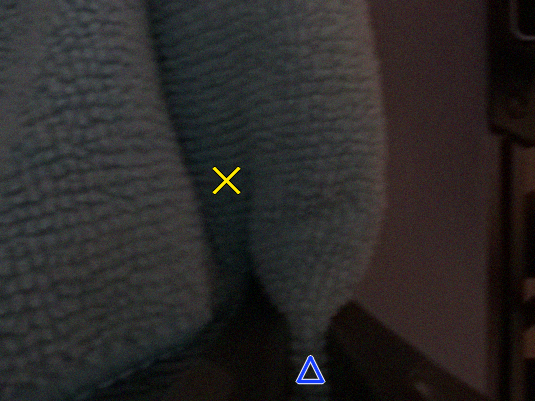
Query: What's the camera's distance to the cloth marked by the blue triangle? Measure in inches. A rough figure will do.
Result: 4 inches
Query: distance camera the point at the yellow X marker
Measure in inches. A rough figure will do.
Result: 4 inches
